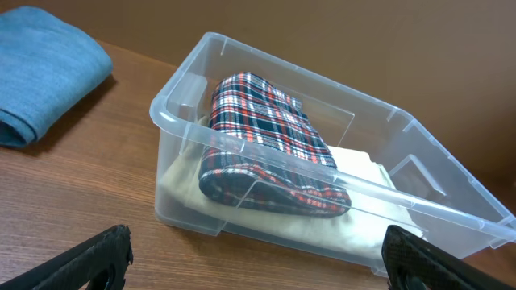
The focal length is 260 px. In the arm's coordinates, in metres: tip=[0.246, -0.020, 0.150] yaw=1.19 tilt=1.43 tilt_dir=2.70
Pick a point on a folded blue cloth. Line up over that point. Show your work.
Folded blue cloth: at (40, 68)
Going straight down, the gripper lands: below the picture
Gap right in the picture ≈ -0.238 m
Gap up in the picture ≈ 0.256 m
Picture right, in the arm's axes = (cos(yaw), sin(yaw)) = (cos(1.19), sin(1.19)) = (0.372, 0.928)
Picture up, in the arm's axes = (-sin(yaw), cos(yaw)) = (-0.928, 0.372)
Move = gap right · picture right + gap up · picture up = -0.238 · (0.372, 0.928) + 0.256 · (-0.928, 0.372) = (-0.326, -0.126) m
Target = tip + move = (0.246, -0.020) + (-0.326, -0.126) = (-0.080, -0.146) m
Distance to move = √((-0.326)² + (-0.126)²) = 0.350 m
Lined up before the move (within 0.02 m)? 0.350 ≥ 0.02, so no
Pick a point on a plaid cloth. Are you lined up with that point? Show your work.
Plaid cloth: at (270, 137)
Going straight down, the gripper lands: below the picture
Gap right in the picture ≈ 0.045 m
Gap up in the picture ≈ 0.192 m
Picture right, in the arm's axes = (cos(yaw), sin(yaw)) = (cos(1.19), sin(1.19)) = (0.372, 0.928)
Picture up, in the arm's axes = (-sin(yaw), cos(yaw)) = (-0.928, 0.372)
Move = gap right · picture right + gap up · picture up = 0.045 · (0.372, 0.928) + 0.192 · (-0.928, 0.372) = (-0.161, 0.113) m
Target = tip + move = (0.246, -0.020) + (-0.161, 0.113) = (0.085, 0.093) m
Distance to move = √((-0.161)² + 0.113²) = 0.197 m
Lined up (within 0.02 m)? 0.197 ≥ 0.02, so no
